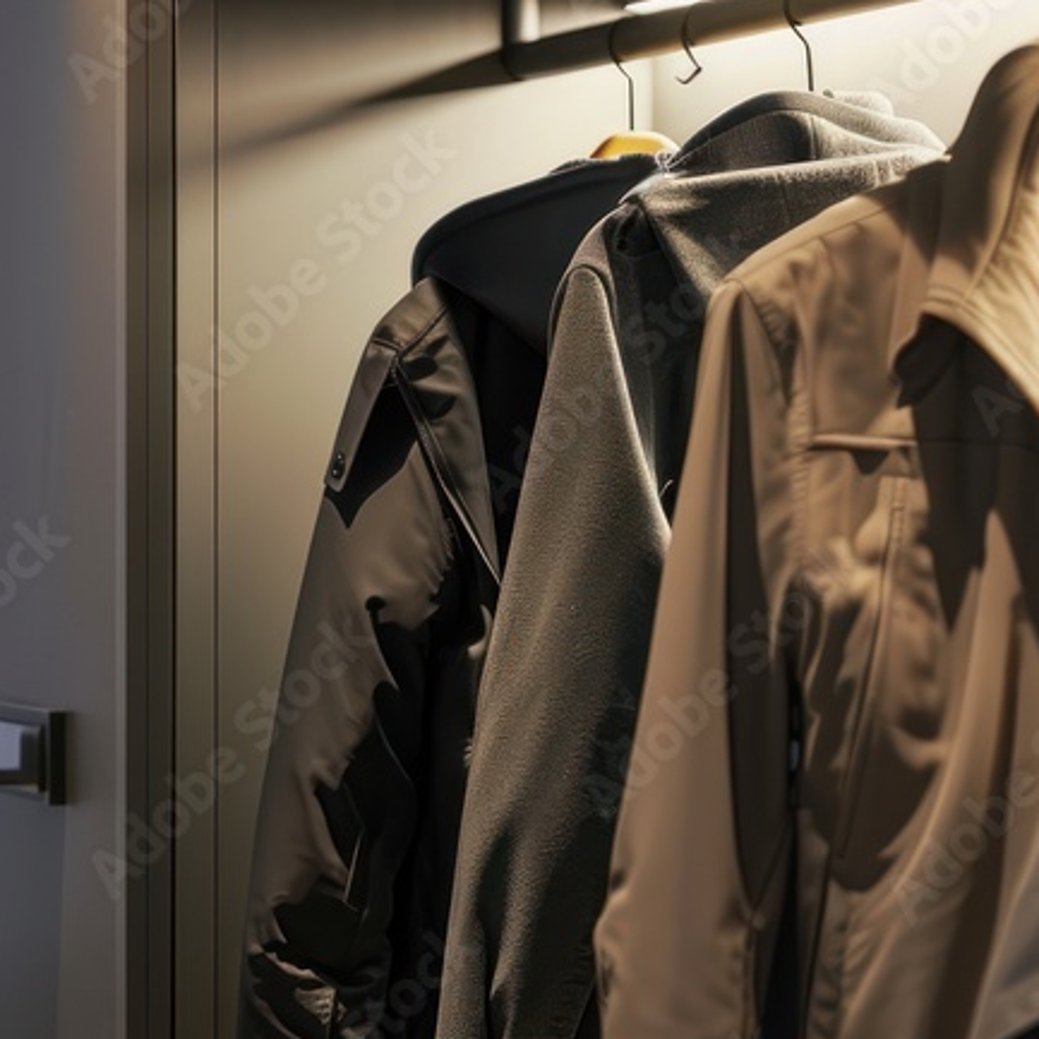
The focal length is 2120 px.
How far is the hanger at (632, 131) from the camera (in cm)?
174.7
